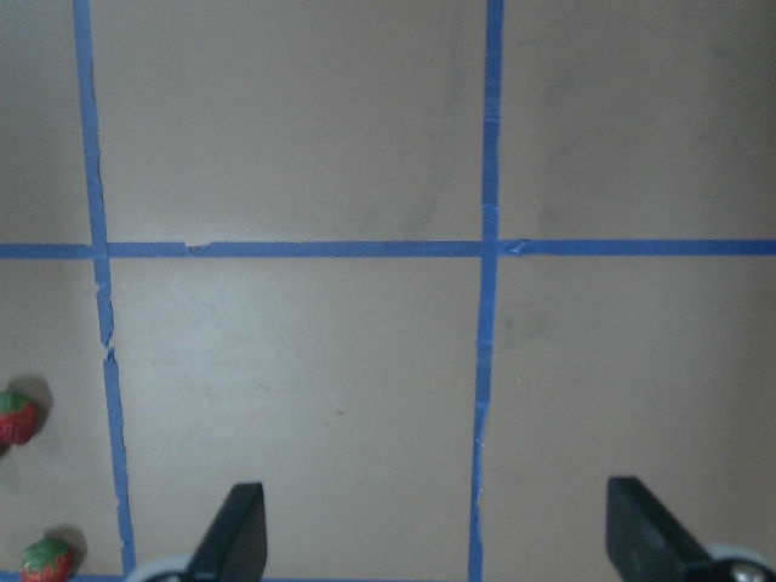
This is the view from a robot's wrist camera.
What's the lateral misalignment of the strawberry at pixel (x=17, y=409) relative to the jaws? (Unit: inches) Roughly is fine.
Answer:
Left 10 inches
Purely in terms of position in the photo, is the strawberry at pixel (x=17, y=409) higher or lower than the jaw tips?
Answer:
Higher
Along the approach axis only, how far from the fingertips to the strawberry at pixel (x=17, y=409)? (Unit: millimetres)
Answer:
~188 millimetres
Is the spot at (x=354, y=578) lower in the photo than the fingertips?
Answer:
Yes
